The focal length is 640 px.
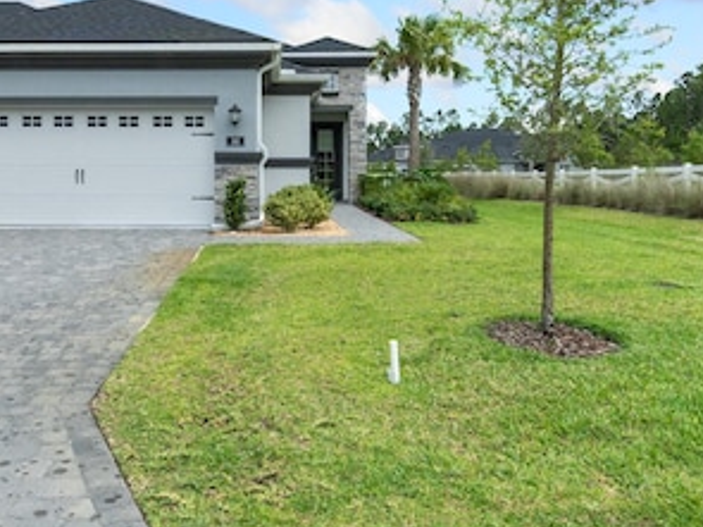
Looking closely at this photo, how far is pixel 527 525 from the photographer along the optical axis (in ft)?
9.82

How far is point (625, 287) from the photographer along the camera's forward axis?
296 inches

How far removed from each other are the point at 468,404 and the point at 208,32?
35.1 ft

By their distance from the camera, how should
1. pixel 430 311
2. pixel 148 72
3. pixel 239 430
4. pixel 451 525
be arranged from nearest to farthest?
pixel 451 525 → pixel 239 430 → pixel 430 311 → pixel 148 72

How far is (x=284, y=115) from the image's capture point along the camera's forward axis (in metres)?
16.1

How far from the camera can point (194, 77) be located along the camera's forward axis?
1239cm

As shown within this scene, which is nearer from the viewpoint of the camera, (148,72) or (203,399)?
(203,399)

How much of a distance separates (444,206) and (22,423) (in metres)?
12.4

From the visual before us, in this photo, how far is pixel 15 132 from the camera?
12098mm

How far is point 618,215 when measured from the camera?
691 inches

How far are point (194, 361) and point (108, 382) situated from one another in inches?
27.4

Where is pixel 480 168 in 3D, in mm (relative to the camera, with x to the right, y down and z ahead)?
(6667, -5282, 35728)

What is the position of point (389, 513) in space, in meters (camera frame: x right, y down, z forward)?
(0.14, 1.09, 3.03)

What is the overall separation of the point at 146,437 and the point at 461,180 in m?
22.2

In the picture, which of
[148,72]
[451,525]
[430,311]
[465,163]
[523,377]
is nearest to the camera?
[451,525]

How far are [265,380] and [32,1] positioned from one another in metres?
26.6

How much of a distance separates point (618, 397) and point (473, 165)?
1311 inches

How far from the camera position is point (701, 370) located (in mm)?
4787

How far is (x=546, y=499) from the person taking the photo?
3207 mm

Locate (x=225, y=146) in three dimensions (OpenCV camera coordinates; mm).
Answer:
(-2610, -2388, 12686)

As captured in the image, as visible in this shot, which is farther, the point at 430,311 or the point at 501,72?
the point at 430,311

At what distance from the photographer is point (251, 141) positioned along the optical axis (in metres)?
12.8
